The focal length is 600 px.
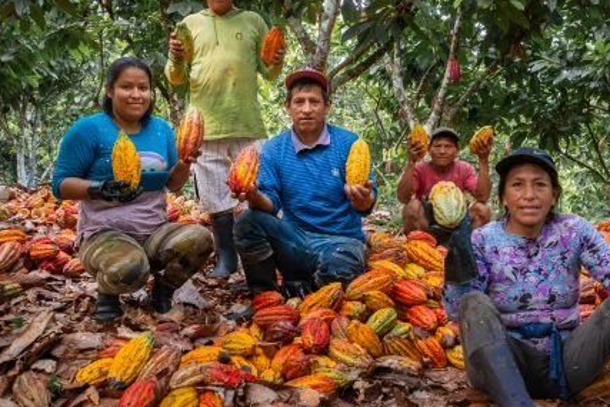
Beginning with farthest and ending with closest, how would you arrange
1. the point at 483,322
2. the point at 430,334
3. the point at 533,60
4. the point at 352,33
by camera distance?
the point at 533,60, the point at 352,33, the point at 430,334, the point at 483,322

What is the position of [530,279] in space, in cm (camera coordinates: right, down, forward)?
(74, 25, 194)

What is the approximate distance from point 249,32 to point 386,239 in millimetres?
1486

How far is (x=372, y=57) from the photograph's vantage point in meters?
3.37

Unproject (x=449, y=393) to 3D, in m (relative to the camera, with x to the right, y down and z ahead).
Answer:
(0.51, 0.67, 2.10)

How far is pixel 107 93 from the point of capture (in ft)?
8.91

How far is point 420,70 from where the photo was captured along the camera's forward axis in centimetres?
546

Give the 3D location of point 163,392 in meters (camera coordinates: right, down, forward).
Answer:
(-0.45, 0.60, 1.94)

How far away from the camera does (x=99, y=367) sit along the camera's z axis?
6.79ft

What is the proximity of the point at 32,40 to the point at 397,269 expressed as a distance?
5.17 m

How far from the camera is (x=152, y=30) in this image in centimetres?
579

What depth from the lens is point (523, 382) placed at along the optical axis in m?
1.80

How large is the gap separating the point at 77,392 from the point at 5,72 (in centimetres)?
489

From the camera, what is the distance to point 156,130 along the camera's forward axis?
283 centimetres

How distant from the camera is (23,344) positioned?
227 cm

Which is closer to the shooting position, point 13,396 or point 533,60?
point 13,396

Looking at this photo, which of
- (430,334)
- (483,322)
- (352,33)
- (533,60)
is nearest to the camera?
(483,322)

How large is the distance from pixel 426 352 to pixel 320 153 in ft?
3.59

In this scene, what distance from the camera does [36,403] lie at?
194cm

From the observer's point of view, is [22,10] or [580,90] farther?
[580,90]

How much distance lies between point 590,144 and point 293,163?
279 inches

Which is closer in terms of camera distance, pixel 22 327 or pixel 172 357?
pixel 172 357

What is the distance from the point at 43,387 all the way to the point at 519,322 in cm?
156
